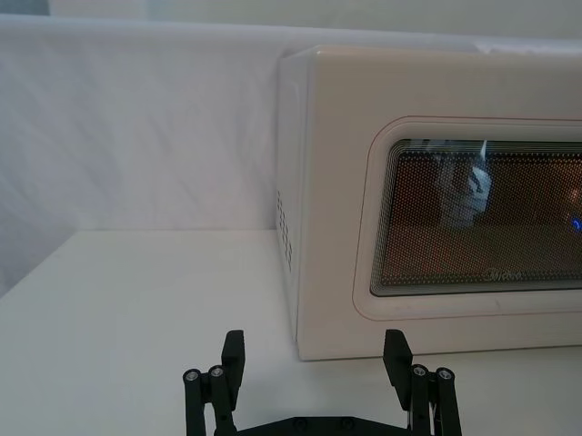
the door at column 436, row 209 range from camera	262 mm
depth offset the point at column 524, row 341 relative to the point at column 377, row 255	58 mm
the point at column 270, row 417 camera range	284 mm
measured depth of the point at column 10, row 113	482 mm
